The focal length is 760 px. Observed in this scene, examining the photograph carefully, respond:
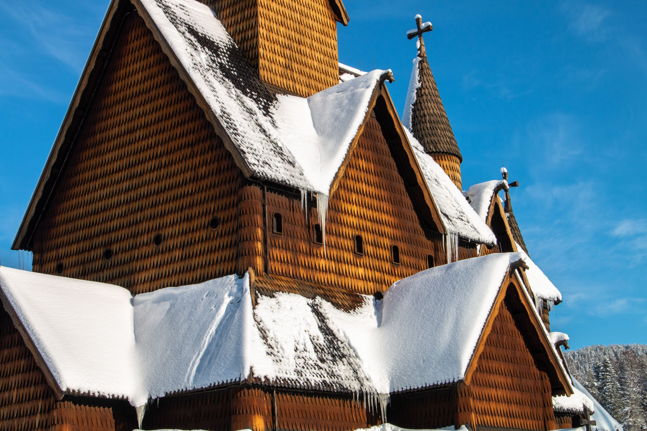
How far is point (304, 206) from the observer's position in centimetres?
1772

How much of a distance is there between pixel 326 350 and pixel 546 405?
572 cm

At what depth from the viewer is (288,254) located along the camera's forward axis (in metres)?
17.1

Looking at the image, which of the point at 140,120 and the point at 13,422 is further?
the point at 140,120

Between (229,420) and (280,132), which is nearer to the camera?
(229,420)

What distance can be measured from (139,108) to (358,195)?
6000 millimetres

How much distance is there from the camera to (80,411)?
14.8m

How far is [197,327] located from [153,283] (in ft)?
8.60

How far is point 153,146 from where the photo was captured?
18.6m

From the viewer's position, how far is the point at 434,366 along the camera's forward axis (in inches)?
622

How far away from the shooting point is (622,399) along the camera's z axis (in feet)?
224

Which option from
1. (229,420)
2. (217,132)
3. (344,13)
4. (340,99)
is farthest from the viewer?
(344,13)

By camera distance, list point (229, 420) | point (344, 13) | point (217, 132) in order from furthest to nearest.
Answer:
point (344, 13), point (217, 132), point (229, 420)

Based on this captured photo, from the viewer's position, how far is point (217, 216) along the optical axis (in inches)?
663

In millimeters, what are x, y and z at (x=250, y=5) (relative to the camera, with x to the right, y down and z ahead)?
(-2073, -5993, 21578)

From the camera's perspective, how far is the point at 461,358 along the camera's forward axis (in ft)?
50.6

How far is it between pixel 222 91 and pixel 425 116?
40.9 feet

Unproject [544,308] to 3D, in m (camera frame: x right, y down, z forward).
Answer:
(8.17, 3.45, 28.02)

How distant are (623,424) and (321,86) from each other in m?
53.0

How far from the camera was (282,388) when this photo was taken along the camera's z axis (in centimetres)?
1445

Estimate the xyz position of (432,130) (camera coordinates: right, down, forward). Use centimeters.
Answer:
(412, -319, 2850)

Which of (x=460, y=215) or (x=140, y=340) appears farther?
(x=460, y=215)

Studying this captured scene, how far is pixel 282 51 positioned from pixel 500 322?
998cm
